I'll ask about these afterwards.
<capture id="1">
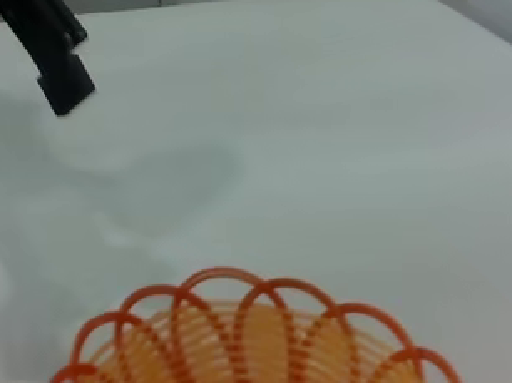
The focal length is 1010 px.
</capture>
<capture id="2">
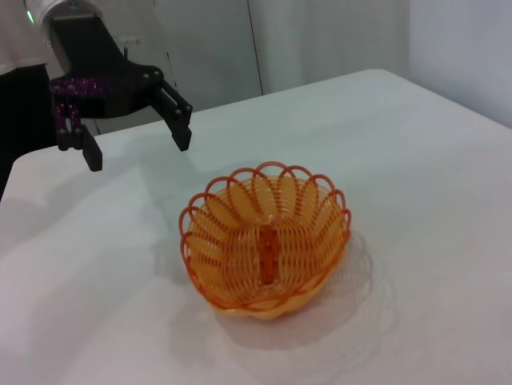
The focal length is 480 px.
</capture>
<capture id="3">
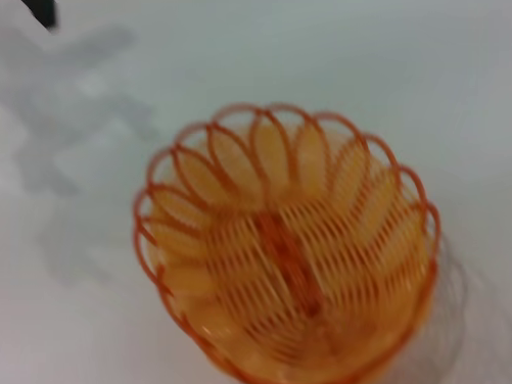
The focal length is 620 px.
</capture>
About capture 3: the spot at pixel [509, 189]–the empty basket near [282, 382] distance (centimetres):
19.1
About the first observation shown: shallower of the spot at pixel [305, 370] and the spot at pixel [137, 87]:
spot at pixel [305, 370]
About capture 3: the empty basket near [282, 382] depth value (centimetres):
27.7
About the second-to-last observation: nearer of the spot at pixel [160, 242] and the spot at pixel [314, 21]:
spot at pixel [160, 242]
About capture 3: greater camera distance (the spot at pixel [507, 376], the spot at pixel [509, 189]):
spot at pixel [509, 189]
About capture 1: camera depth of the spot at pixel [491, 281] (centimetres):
49.9
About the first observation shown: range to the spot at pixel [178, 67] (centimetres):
71.2
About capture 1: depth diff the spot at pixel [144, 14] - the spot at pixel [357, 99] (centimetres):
12.1
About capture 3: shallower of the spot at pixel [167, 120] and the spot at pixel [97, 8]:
spot at pixel [167, 120]
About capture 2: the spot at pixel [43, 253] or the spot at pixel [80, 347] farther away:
spot at pixel [43, 253]
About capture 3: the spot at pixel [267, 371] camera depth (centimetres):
28.2
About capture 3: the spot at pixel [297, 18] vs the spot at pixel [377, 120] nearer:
spot at pixel [377, 120]
